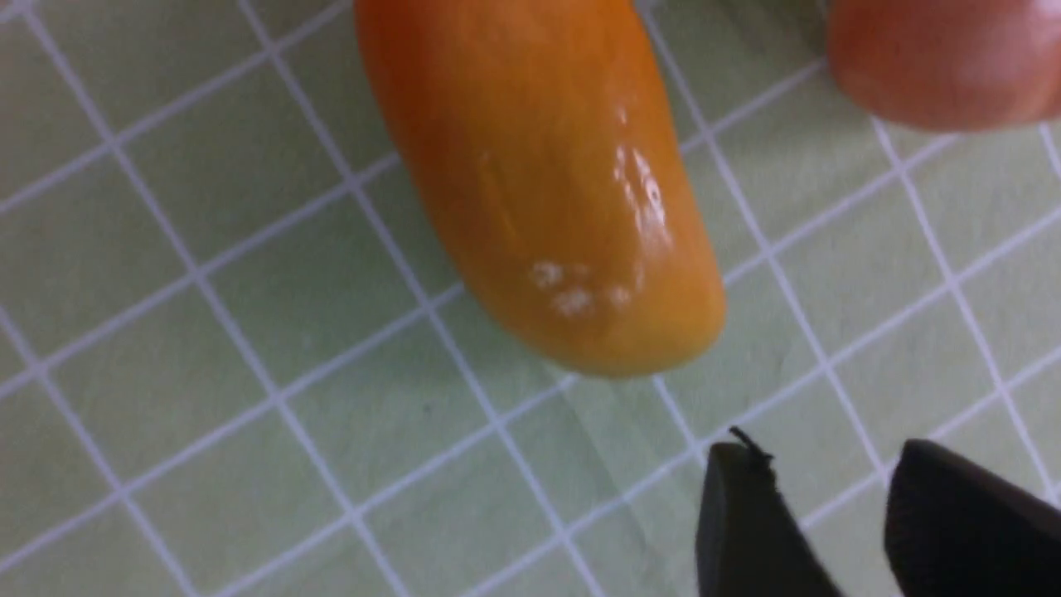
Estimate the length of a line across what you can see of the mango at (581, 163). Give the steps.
Real size ≈ 6.0 cm
Endpoints: (425, 209), (674, 137)
Apparent size = √((674 - 425)² + (209 - 137)²) = 259 px
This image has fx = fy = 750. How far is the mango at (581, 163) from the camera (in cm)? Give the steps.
Distance from the camera = focal length · real size / apparent size = 750 · 6.0 / 259 = 17.4 cm
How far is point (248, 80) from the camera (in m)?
0.20
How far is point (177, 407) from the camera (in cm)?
20.8
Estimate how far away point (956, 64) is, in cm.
17.2
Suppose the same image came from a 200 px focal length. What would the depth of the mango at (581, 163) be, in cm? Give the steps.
Distance from the camera = focal length · real size / apparent size = 200 · 6.0 / 259 = 4.6 cm
